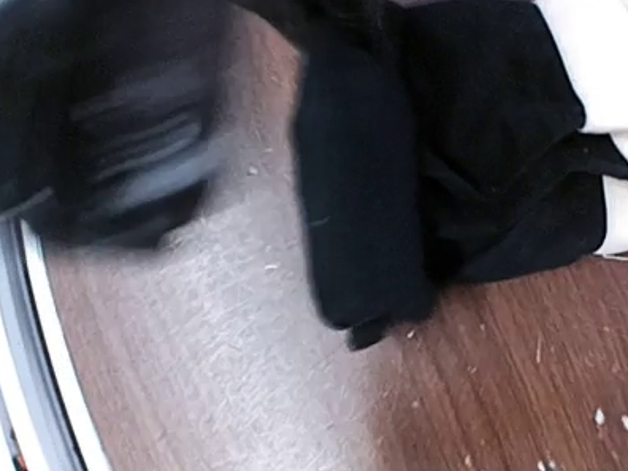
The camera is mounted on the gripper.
Input: From where this photo was taken, how far away is the spot at (574, 333)? No need to be exact.
Output: Depth: 15 centimeters.
Input: How far would I have to move to get from the spot at (619, 283) to the spot at (403, 18) in a straight line? No need to be exact.
Output: The distance is about 10 centimeters.
Input: Say how far the spot at (218, 303) is from the spot at (238, 322). No need to be exact.
Output: It's about 1 centimeter.
Input: From the camera, how far is the spot at (403, 18)? No need to be exact.
Output: Roughly 15 centimeters.
Input: Report the depth value at the spot at (327, 292). No need to be exact.
Output: Depth: 13 centimeters.
